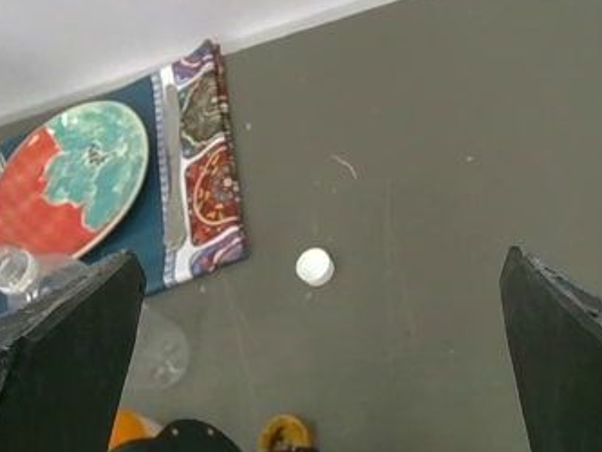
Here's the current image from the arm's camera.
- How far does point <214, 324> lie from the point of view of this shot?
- 66.3 cm
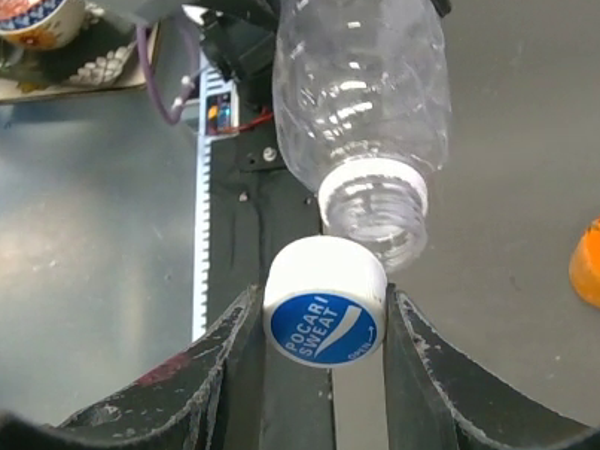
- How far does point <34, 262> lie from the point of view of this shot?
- 63.2 cm
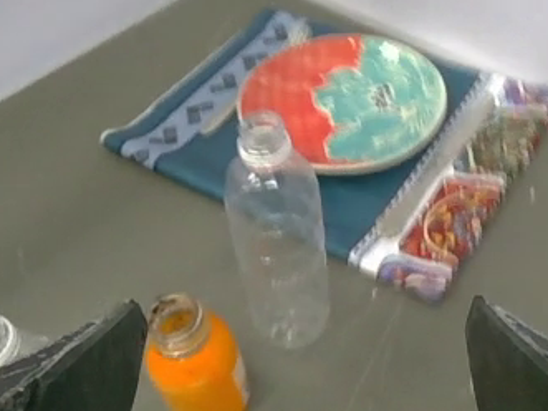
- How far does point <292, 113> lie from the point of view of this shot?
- 69.6 cm
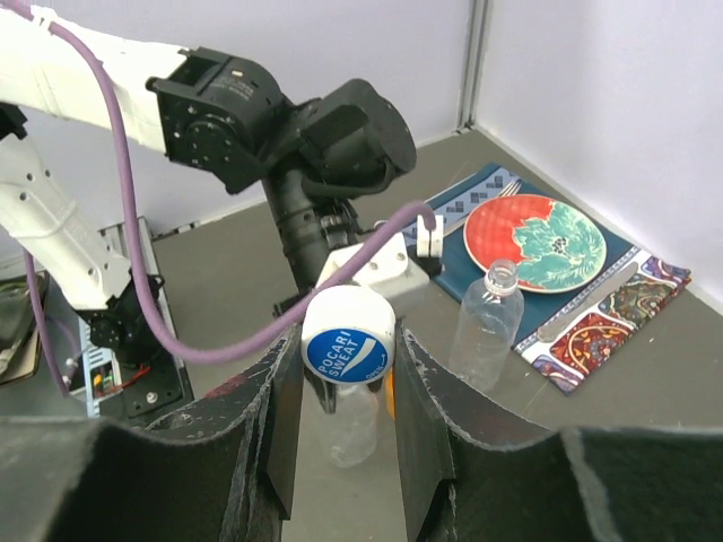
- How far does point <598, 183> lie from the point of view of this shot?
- 77.6 cm
